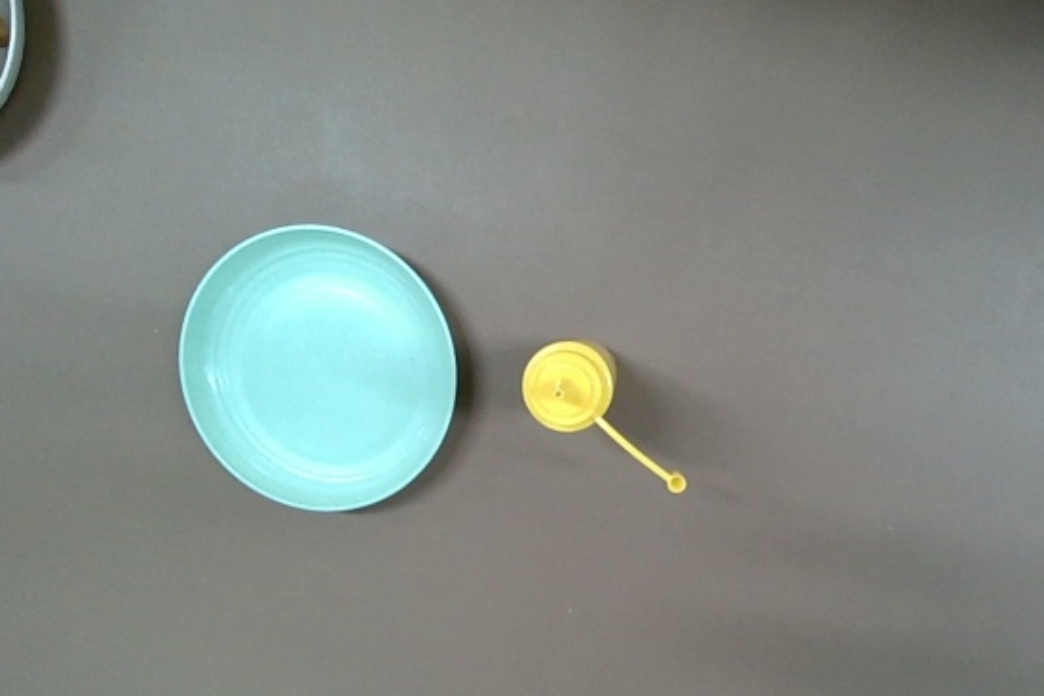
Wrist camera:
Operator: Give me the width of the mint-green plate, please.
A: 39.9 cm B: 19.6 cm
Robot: B
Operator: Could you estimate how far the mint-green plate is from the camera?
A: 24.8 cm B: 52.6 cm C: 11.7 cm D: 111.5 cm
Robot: B
